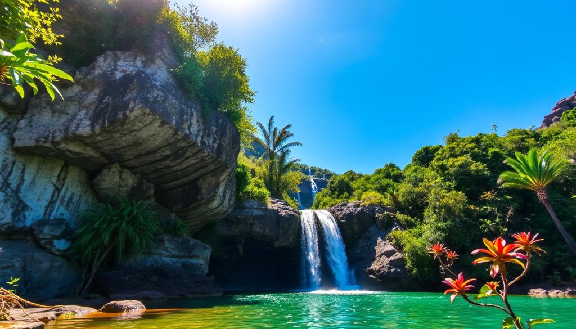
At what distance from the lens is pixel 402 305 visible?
988cm

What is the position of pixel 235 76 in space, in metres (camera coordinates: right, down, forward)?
(-3.06, -5.13, 16.66)

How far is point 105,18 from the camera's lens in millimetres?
13539

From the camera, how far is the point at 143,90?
11.6 metres

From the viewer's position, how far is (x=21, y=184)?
1127 centimetres

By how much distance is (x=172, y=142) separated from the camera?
12688 millimetres

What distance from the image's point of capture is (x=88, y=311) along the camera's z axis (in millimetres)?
7852

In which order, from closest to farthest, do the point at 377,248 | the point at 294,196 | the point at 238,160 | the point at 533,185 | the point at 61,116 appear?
the point at 61,116 → the point at 533,185 → the point at 377,248 → the point at 238,160 → the point at 294,196

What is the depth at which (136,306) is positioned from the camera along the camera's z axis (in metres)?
8.41

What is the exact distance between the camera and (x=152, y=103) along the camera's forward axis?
1151cm

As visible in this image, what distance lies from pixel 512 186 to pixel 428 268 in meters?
7.44

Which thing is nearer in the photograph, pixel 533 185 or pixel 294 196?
pixel 533 185

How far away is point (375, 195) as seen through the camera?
2744 centimetres

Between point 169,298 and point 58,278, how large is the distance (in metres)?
4.21

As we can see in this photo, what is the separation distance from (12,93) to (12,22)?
9.34m

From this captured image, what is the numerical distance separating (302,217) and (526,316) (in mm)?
17364

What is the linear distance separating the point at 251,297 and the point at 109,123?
9.98 m

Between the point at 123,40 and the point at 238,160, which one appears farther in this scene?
the point at 238,160

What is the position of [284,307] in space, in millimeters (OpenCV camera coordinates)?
(-119, 4663, 9352)

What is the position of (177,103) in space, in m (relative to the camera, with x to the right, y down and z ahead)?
(-4.83, -2.68, 12.53)

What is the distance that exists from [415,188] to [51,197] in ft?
79.8

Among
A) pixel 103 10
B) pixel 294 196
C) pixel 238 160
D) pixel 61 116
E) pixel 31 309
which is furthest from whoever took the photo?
pixel 294 196
